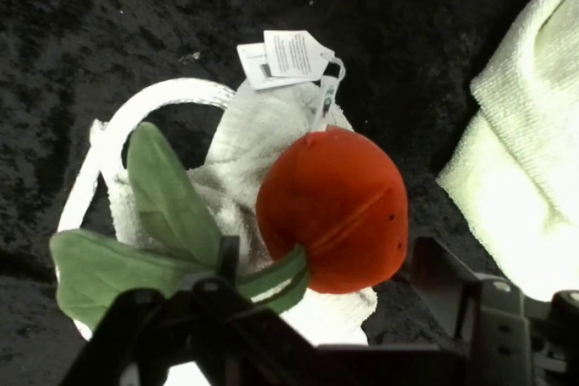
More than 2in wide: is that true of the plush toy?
Yes

